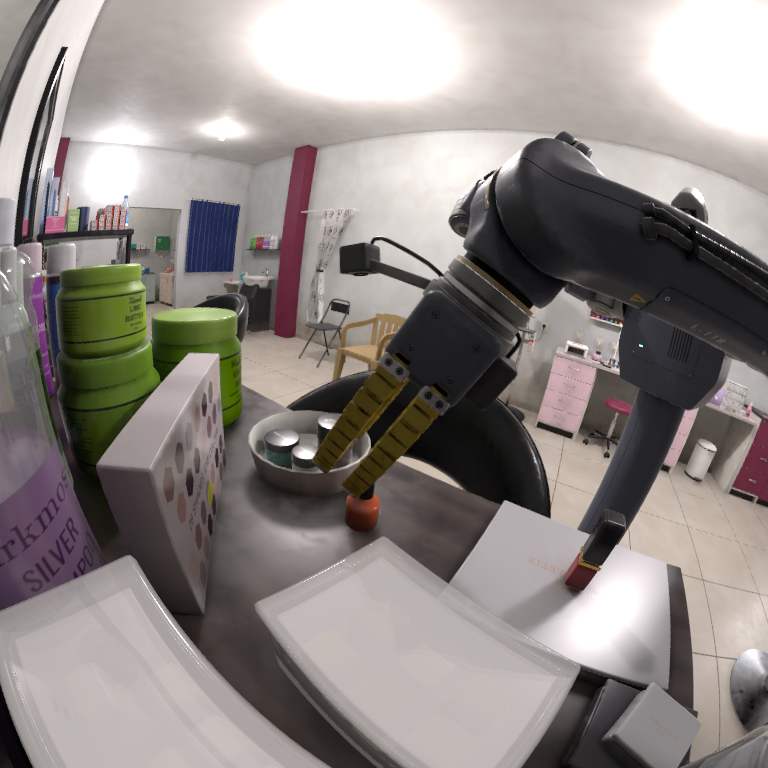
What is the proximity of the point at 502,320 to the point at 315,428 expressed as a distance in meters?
0.309

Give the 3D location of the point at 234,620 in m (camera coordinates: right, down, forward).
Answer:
(-0.103, 0.163, 0.170)

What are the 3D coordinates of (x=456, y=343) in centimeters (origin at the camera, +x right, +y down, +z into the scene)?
(4.0, -2.2, 17.6)

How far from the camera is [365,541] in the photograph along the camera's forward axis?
0.884ft

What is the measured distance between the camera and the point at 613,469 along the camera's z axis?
2.366 feet

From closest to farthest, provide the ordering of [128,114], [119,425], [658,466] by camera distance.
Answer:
[119,425] < [658,466] < [128,114]

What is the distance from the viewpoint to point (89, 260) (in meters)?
3.267

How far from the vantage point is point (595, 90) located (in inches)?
58.70

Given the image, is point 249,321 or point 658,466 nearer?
point 658,466

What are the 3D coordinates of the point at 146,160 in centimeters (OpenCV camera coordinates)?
(-375.5, -353.4, 337.5)

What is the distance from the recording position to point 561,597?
0.644ft

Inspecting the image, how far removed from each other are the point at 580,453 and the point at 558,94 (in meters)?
3.236

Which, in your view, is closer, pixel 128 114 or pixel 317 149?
pixel 128 114

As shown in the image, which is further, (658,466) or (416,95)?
(416,95)

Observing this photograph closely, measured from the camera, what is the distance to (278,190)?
4811 mm

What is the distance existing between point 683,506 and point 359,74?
15.427 feet

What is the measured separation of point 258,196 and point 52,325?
19.959 ft

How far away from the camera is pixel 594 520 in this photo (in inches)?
29.58

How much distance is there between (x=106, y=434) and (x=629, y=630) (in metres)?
0.488

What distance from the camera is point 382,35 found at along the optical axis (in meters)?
1.462

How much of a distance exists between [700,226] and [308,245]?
17.006 feet

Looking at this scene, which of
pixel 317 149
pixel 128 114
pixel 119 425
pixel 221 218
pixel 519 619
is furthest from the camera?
pixel 221 218

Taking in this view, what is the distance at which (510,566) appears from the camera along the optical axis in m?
0.231
